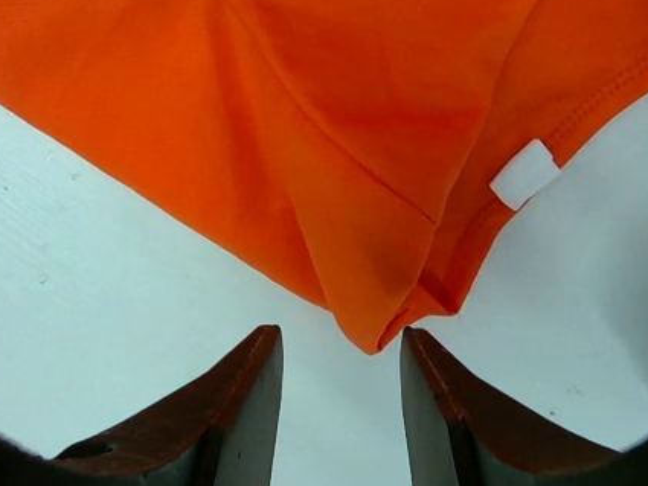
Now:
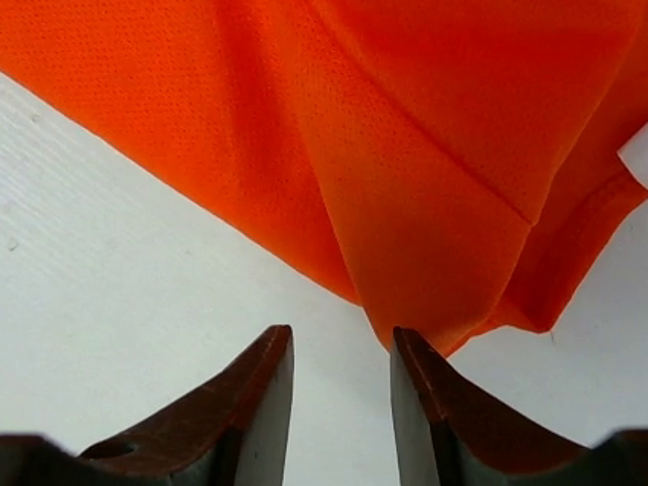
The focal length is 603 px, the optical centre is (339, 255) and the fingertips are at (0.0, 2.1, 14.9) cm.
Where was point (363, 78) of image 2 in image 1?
[325, 139]
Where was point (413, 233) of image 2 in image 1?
[362, 243]
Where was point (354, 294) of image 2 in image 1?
[321, 298]
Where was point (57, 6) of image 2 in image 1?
[109, 99]
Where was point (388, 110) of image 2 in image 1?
[342, 158]
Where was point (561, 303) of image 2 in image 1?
[464, 294]
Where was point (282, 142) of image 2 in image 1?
[266, 187]
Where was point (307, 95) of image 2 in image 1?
[287, 151]
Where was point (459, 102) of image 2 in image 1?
[386, 151]
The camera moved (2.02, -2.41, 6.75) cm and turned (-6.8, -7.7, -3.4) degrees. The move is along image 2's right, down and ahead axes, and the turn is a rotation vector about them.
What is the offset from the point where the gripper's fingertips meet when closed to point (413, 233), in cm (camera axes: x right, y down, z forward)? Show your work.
Match in image 1: (362, 243)
Lens distortion: small
With the camera's turn undone = (362, 243) rotated by (6.8, 7.7, 3.4) degrees = (448, 174)
Parallax in y = 174 - 233 = -59 px
Pixels from centre = 174 - 255 = -81 px
Depth = (focal length * move down - pixels from centre * move ahead) / parallax = (603 * (-2.41) - (-81) * 6.75) / (-59) = (-1453.23 - (-546.75)) / (-59) = -906.48 / (-59) = 15.4 cm
Right of the camera = (x - centre x) * depth / focal length = (413 - 339) * 15.4 / 603 = 1.9 cm
Down from the camera = (y - centre y) * depth / focal length = (233 - 255) * 15.4 / 603 = -0.6 cm
From the fingertips = (right, down, depth) - fingertips = (1.9, -0.6, 15.4) - (0.0, 2.1, 14.9) = (1.9, -2.7, 0.5) cm
Is that point where the fingertips would close? no
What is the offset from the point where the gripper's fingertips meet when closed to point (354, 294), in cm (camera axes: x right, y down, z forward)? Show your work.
Match in image 1: (321, 298)
Lens distortion: small
With the camera's turn undone = (321, 298) rotated by (6.8, 7.7, 3.4) degrees = (402, 228)
Parallax in y = 228 - 294 = -66 px
Pixels from centre = 228 - 255 = -27 px
Depth = (focal length * move down - pixels from centre * move ahead) / parallax = (603 * (-2.41) - (-27) * 6.75) / (-66) = (-1453.23 - (-182.25)) / (-66) = -1270.98 / (-66) = 19.3 cm
Right of the camera = (x - centre x) * depth / focal length = (354 - 339) * 19.3 / 603 = 0.5 cm
Down from the camera = (y - centre y) * depth / focal length = (294 - 255) * 19.3 / 603 = 1.2 cm
From the fingertips = (right, down, depth) - fingertips = (0.5, 1.2, 19.3) - (0.0, 2.1, 14.9) = (0.5, -0.9, 4.4) cm
Is that point where the fingertips would close? no
